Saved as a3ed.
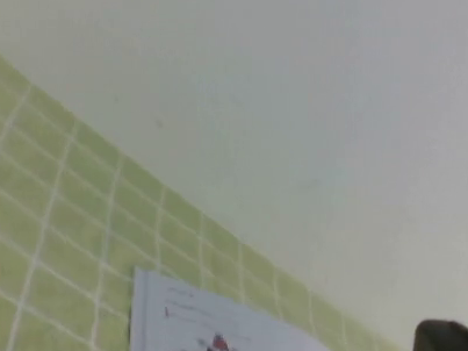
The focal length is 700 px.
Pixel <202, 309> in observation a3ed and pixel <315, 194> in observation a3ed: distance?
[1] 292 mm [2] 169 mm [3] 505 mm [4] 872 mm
[2]

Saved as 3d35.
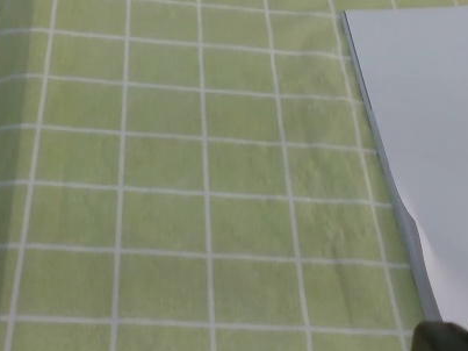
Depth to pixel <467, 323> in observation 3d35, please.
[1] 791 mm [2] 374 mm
[2]

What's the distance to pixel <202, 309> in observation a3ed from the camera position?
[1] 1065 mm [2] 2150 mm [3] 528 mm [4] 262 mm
[3]

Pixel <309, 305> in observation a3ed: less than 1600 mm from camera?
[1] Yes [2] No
[1]

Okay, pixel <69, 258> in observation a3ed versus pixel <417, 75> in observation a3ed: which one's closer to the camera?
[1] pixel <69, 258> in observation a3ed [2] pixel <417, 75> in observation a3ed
[1]

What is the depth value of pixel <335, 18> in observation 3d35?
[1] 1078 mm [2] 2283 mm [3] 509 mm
[3]

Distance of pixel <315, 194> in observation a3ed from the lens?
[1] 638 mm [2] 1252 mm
[1]

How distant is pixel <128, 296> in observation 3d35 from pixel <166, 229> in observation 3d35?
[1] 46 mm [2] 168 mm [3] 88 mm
[1]

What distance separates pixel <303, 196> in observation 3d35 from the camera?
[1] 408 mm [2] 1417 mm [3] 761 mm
[1]

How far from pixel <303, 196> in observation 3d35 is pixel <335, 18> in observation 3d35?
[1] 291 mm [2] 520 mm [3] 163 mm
[3]

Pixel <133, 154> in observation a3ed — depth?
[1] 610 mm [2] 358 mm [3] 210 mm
[1]

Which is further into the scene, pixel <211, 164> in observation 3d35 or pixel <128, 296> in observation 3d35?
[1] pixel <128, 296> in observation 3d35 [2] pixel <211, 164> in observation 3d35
[2]

